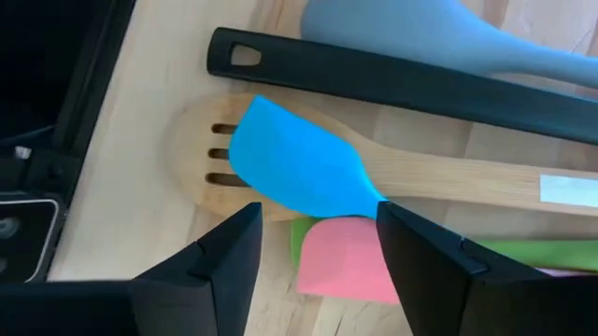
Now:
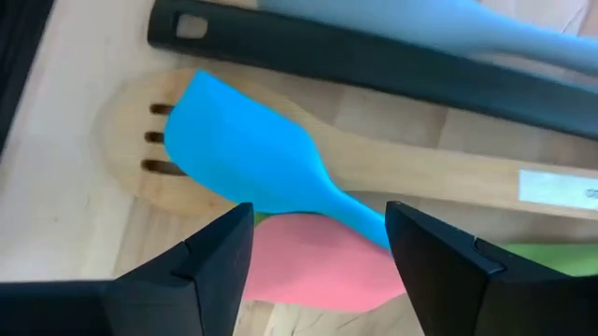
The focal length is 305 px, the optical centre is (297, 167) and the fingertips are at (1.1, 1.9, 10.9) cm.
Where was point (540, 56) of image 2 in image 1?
[554, 75]
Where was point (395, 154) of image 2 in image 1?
[427, 163]
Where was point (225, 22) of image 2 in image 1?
[276, 52]
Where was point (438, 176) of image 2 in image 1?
[466, 182]
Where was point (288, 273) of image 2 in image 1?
[335, 269]
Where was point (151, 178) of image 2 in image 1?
[214, 189]
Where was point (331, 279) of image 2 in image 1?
[377, 274]
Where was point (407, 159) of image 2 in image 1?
[438, 167]
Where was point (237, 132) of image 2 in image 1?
[295, 148]
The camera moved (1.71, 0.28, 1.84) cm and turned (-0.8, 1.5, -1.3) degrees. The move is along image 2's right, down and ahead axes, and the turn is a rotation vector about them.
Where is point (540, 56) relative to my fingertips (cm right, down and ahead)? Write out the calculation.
In image 1: (554, 75)
Lens distortion: small
Corrected for the turn = (554, 75) rotated by (0.8, -1.5, 1.3) degrees = (544, 78)
Parallax in y = 78 - 56 = 22 px
Pixels from centre = 78 - 167 = -89 px
Depth = (focal length · move down - pixels from centre · move ahead) / parallax = (305 · 0.28 - (-89) · 1.84) / 22 = (85.4 - (-163.76)) / 22 = 249.16 / 22 = 11.3 cm
Right of the camera = (x - centre x) · depth / focal length = (540 - 297) · 11.3 / 305 = 9.0 cm
Down from the camera = (y - centre y) · depth / focal length = (56 - 167) · 11.3 / 305 = -4.1 cm
From the fingertips = (right, down, depth) - fingertips = (9.0, -4.1, 11.3) - (1.1, 1.9, 10.9) = (7.9, -6.0, 0.4) cm
Is that point where the fingertips would close? no
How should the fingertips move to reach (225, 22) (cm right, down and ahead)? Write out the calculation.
In image 1: (276, 52)
Lens distortion: small
Corrected for the turn = (276, 52) rotated by (0.8, -1.5, 1.3) degrees = (271, 46)
Parallax in x = 271 - 225 = 46 px
Pixels from centre = 271 - 297 = -26 px
Depth = (focal length · move right - pixels from centre · move ahead) / parallax = (305 · 1.71 - (-26) · 1.84) / 46 = (521.55 - (-47.84)) / 46 = 569.39 / 46 = 12.4 cm
Right of the camera = (x - centre x) · depth / focal length = (225 - 297) · 12.4 / 305 = -2.9 cm
Down from the camera = (y - centre y) · depth / focal length = (22 - 167) · 12.4 / 305 = -5.9 cm
From the fingertips = (right, down, depth) - fingertips = (-2.9, -5.9, 12.4) - (1.1, 1.9, 10.9) = (-4.0, -7.8, 1.5) cm
Is that point where the fingertips would close? no
